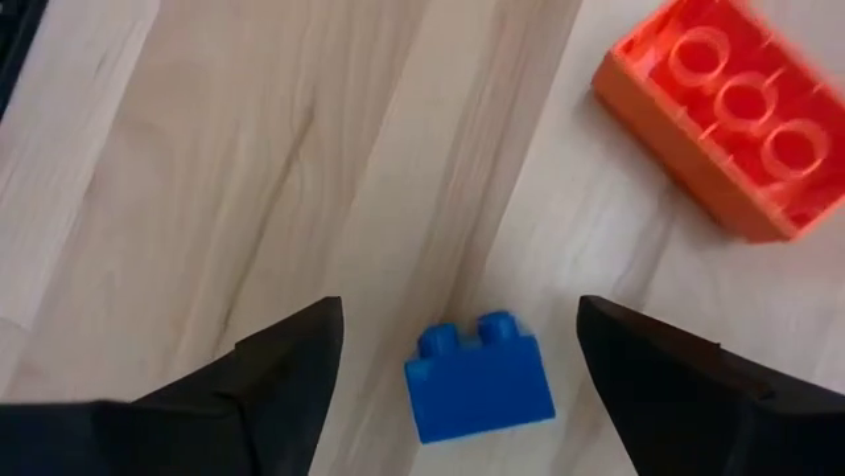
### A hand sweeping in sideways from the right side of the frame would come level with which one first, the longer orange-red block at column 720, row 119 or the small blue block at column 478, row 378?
The longer orange-red block.

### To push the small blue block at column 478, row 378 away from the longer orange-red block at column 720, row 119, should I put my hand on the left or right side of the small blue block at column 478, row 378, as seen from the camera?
Right.

